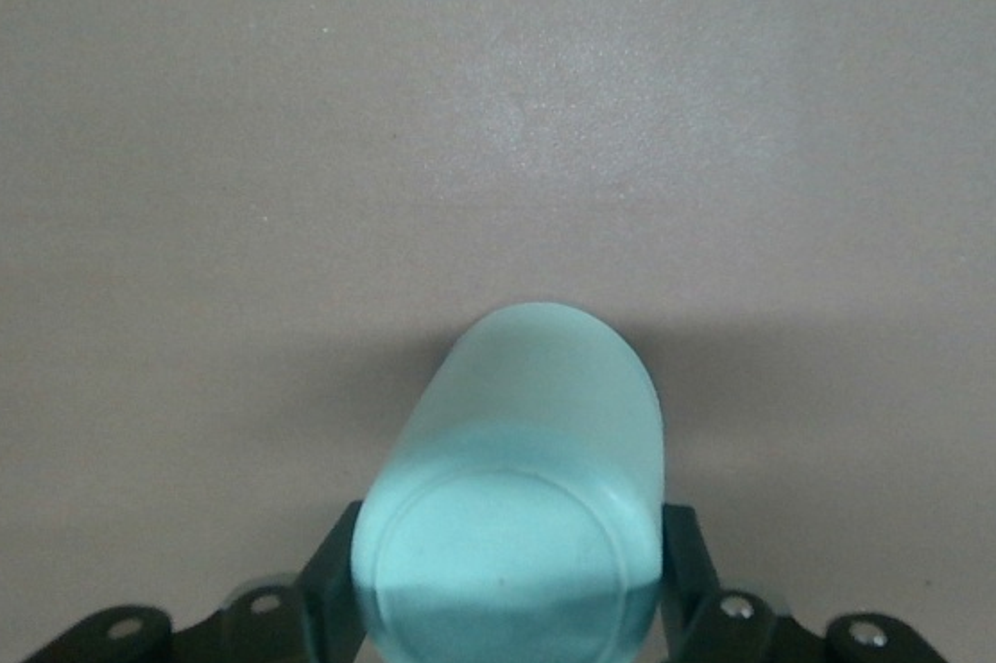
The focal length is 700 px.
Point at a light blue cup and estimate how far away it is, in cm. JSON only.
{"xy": [506, 540], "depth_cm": 12.2}
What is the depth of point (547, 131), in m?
0.196
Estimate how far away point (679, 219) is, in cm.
19.6
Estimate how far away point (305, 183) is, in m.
0.201
